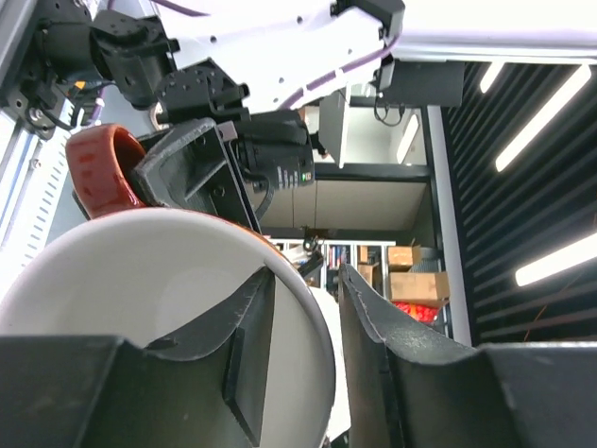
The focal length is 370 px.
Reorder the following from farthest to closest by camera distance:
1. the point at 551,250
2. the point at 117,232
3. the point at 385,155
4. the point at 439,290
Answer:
the point at 385,155
the point at 439,290
the point at 551,250
the point at 117,232

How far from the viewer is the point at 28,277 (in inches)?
4.59

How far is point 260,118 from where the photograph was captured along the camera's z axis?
1.054ft

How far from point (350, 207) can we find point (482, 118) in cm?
174.2

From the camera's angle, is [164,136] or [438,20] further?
[438,20]

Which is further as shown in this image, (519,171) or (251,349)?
(519,171)

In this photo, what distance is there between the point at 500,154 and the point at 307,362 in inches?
156.20

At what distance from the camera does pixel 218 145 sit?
0.20m

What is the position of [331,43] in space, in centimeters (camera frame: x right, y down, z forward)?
(3.3, -18.6, 37.7)

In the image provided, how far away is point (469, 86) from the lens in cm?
413.3

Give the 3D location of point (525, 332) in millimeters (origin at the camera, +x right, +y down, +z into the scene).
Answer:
(1907, 908, 3046)

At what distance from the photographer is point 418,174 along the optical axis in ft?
14.29

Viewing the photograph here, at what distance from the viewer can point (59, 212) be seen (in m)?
0.45

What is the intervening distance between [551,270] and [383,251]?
1.58 metres

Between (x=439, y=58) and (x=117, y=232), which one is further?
(x=439, y=58)

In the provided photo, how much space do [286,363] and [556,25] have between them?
0.88 metres

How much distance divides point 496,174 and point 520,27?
10.603ft

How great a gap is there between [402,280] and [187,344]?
3884mm

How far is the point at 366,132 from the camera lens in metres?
4.89

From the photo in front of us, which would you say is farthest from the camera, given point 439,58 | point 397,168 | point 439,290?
point 397,168

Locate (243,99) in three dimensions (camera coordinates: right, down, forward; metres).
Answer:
(-0.051, -0.116, 0.343)

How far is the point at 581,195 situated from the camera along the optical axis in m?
2.57

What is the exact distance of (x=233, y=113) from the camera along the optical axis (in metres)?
0.32
